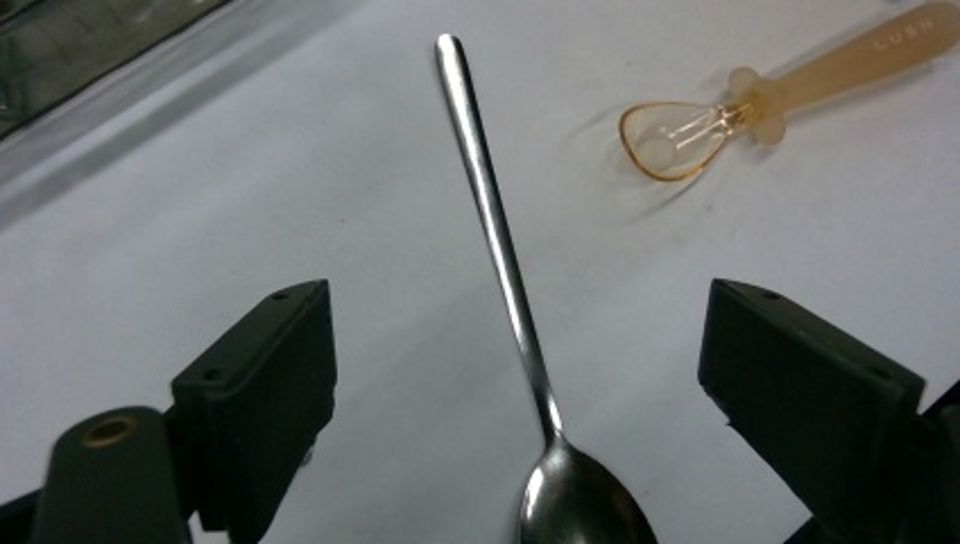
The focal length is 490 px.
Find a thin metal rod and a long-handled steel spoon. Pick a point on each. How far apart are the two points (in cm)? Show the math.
Thin metal rod: pixel (451, 60), depth ≈ 16.5 cm
Long-handled steel spoon: pixel (578, 508), depth ≈ 13.7 cm
Gap across the image ≈ 14.3 cm
Depth gap = 16.5 − 13.7 = 2.8 cm
Distance = √(gap across the image² + depth gap²) = √(14.3² + 2.8²) = 14.6 cm
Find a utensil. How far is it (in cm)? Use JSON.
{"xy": [675, 132], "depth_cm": 16.4}
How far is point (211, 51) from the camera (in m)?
0.161
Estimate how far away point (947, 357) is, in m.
0.153
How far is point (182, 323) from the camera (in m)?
0.145
